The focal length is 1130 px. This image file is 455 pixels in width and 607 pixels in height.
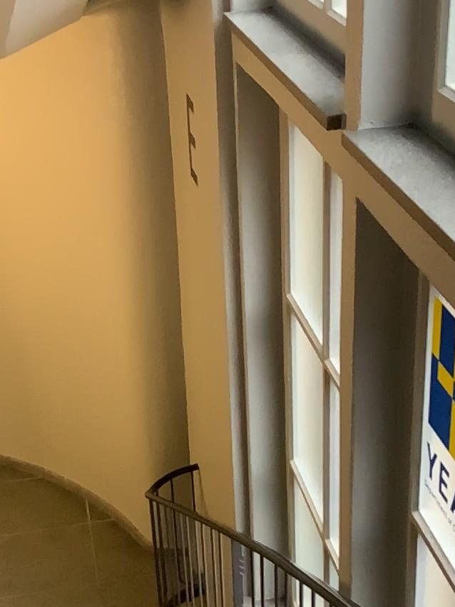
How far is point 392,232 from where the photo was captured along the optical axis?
2.64 meters

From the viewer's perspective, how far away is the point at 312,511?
492cm

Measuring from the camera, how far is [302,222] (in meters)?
4.68

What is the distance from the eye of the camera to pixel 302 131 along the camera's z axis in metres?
3.48

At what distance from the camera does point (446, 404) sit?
293cm

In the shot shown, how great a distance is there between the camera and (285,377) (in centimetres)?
496

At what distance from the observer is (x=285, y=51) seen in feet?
12.5

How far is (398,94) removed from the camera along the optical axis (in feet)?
9.63
